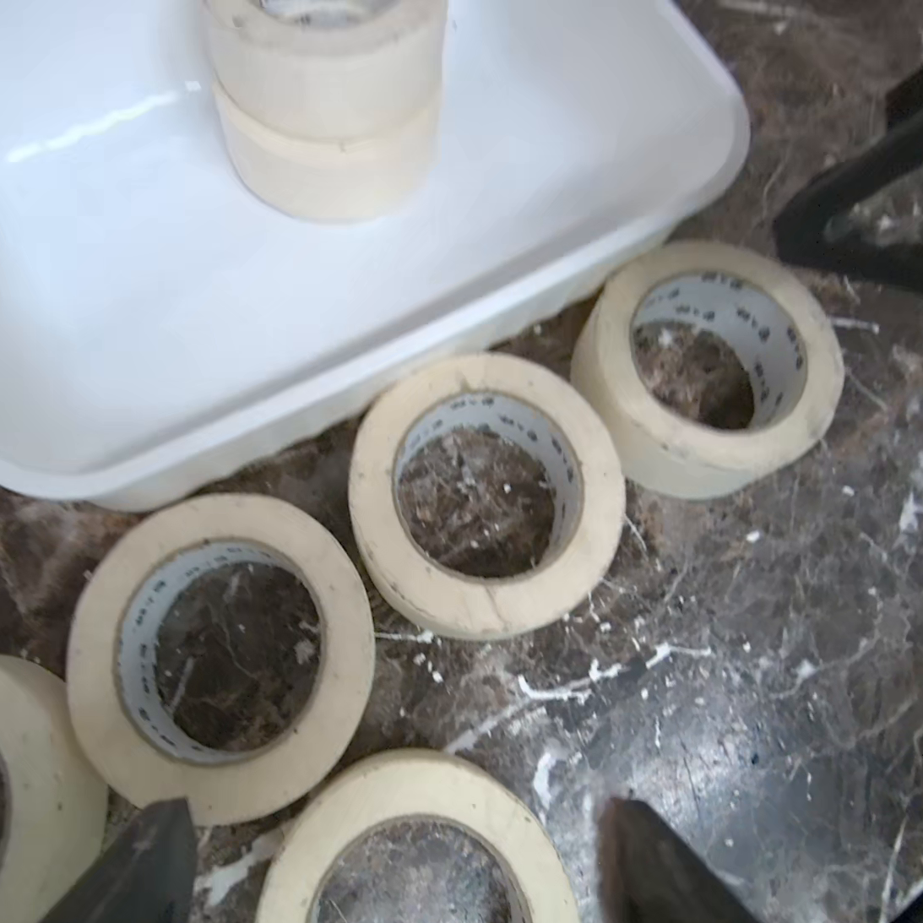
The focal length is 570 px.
Operator: Give me the in-plane correction for aiming the gripper at the roll at column 499, row 395. [cm] Reply in plain English.
Robot: About 4.6 centimeters right and 1.6 centimeters up.
Operator: Work out how the tool tip must move in its own frame to touch the shallow white glossy storage box at column 150, row 328. [cm] Reply in plain English.
Robot: To get to the shallow white glossy storage box at column 150, row 328: 12.5 centimeters left, 3.2 centimeters up and 23.6 centimeters forward.
Operator: how much do we translate the arm in the plane at right angles to the fingers to target the tape at column 713, row 286
[cm] Reply in plain English.
Robot: 15.6 centimeters right and 5.2 centimeters up, roughly.
